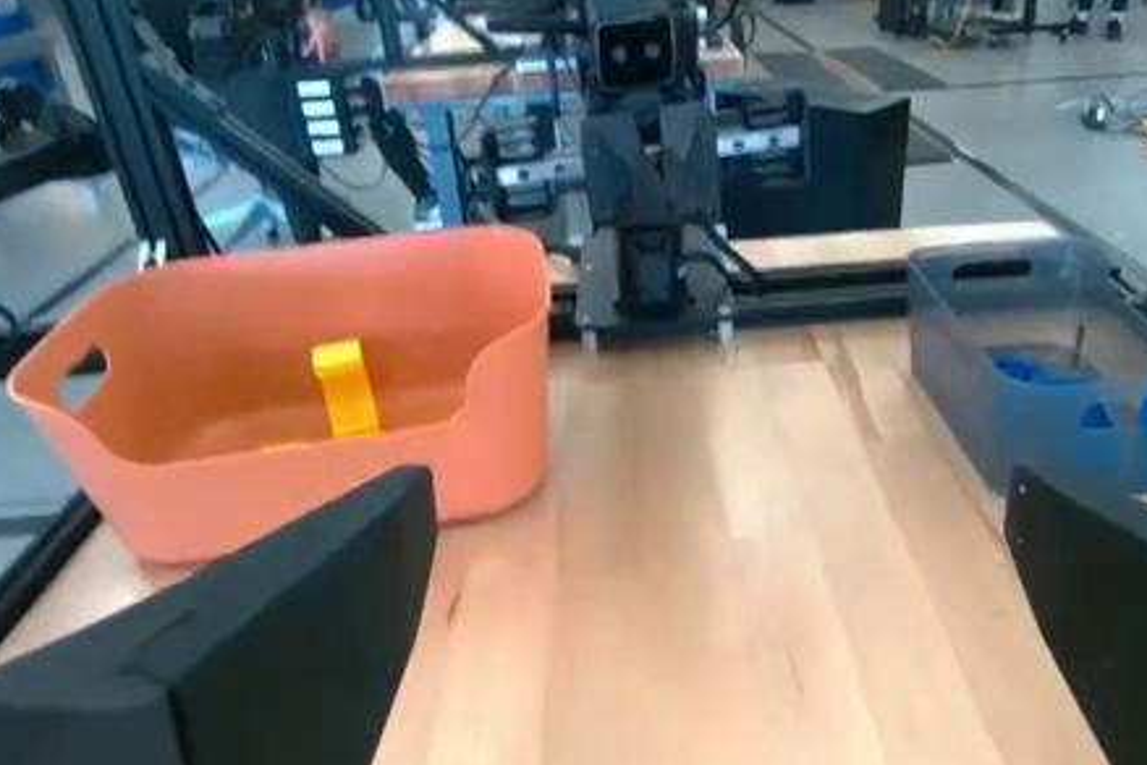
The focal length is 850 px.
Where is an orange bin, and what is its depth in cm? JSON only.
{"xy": [223, 334], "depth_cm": 55.9}
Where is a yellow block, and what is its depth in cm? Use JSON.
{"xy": [339, 365], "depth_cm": 53.6}
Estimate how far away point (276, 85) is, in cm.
183.8
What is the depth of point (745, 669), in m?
0.382
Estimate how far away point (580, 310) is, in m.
0.661
